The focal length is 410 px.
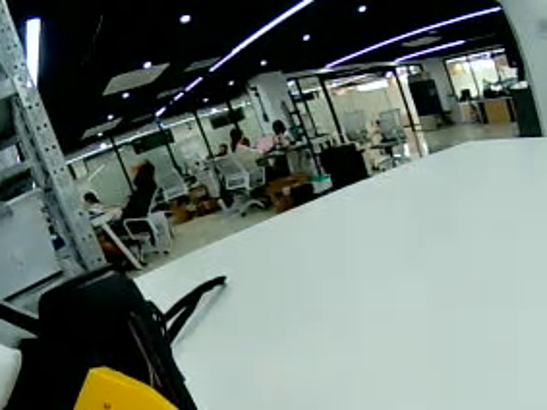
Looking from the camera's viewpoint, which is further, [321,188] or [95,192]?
[95,192]

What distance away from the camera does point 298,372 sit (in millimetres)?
191

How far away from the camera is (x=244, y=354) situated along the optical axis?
22.6cm

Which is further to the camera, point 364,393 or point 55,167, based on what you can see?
point 55,167

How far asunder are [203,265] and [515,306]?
348 mm

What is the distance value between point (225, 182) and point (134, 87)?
1865 millimetres

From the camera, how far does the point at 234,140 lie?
17.770ft

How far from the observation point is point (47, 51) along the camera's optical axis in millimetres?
3591

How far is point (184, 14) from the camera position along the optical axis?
13.884 ft

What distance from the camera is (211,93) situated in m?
5.69

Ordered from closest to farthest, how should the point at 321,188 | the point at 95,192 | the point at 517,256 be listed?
the point at 517,256 → the point at 321,188 → the point at 95,192

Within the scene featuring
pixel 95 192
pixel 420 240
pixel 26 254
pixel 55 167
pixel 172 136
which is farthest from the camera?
pixel 172 136

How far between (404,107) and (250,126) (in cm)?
231.7

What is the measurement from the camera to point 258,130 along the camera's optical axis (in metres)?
5.62

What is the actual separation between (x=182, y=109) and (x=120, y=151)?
3.462ft

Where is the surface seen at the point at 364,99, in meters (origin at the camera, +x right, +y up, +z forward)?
(1.377, 1.613, 5.909)

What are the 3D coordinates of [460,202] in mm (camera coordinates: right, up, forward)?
(209, 16, 426)

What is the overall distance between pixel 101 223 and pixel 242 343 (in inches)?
144.14

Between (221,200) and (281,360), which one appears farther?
(221,200)

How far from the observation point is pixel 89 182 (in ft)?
16.44

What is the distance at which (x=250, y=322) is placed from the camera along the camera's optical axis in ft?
0.89

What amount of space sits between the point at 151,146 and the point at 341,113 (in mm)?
2670

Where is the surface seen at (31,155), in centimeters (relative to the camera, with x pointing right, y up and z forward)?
(-89.0, 23.9, 136.8)
